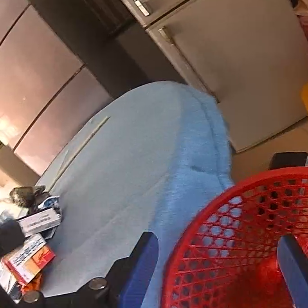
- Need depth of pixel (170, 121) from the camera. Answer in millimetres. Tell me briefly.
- I'd say 375 mm.
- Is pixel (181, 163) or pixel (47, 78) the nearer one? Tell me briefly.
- Pixel (181, 163), it seems.
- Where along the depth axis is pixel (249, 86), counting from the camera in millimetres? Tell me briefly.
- 851 mm from the camera.
